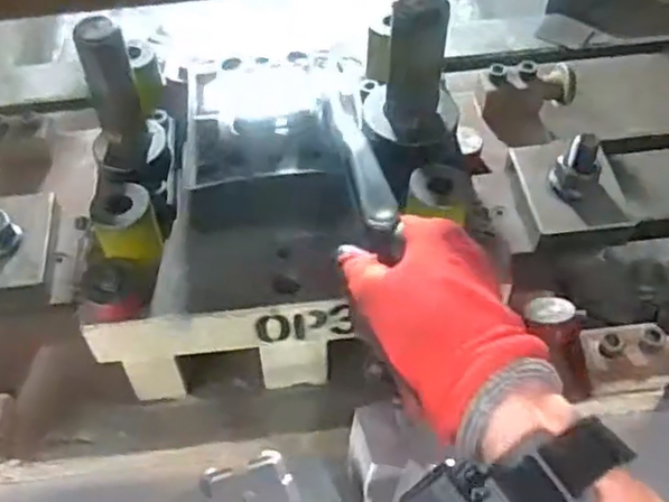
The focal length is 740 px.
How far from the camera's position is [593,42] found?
87.1cm

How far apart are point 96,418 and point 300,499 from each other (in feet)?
0.609

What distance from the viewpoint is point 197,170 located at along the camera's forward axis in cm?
50.1

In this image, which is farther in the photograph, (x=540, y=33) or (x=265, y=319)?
(x=540, y=33)

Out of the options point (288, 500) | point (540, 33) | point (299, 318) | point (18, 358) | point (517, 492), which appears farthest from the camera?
point (540, 33)

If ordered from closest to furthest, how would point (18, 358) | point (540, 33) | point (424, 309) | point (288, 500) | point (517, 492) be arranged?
point (517, 492)
point (424, 309)
point (288, 500)
point (18, 358)
point (540, 33)

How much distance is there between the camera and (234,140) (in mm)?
512

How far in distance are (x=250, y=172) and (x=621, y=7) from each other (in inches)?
25.58

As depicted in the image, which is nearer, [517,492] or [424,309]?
[517,492]

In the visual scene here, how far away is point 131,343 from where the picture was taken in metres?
0.501

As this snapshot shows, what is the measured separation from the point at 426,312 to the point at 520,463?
73mm

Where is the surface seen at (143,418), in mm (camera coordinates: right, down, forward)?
(-144, 126, 551)

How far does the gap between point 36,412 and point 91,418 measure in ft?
0.134

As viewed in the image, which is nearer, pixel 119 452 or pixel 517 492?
pixel 517 492

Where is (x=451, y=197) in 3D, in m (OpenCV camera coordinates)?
(0.075, -0.034, 0.488)

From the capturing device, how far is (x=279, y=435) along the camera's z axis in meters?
0.550

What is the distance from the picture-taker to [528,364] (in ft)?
1.027

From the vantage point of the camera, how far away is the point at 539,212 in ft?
2.084

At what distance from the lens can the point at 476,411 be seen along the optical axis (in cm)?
30.8

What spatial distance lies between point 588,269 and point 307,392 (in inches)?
10.89

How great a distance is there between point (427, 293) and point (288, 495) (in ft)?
0.623

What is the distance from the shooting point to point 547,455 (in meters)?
0.294

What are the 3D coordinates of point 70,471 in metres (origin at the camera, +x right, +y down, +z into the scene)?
(-0.196, 0.163, 0.538)
